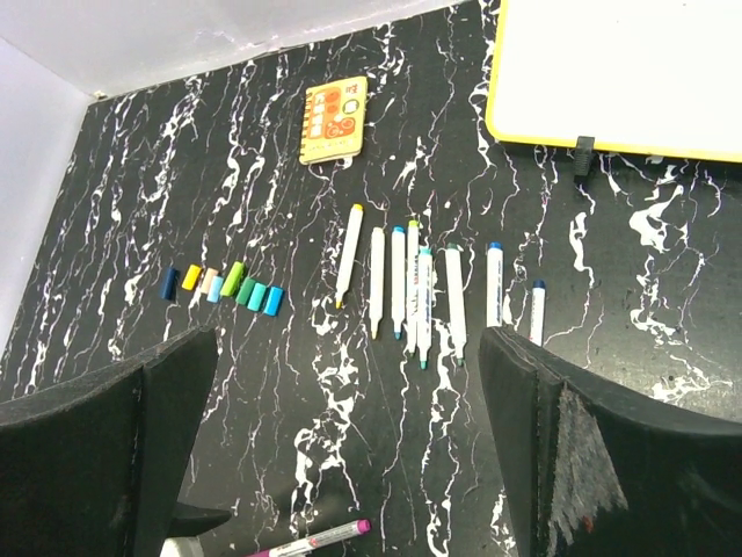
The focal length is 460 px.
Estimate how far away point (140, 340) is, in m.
0.574
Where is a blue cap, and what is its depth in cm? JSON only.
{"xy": [276, 293], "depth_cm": 49.6}
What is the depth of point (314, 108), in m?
0.550
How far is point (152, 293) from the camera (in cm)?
59.2
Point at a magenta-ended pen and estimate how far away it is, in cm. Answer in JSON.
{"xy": [349, 530], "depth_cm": 38.3}
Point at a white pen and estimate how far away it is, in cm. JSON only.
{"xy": [356, 214], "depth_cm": 48.0}
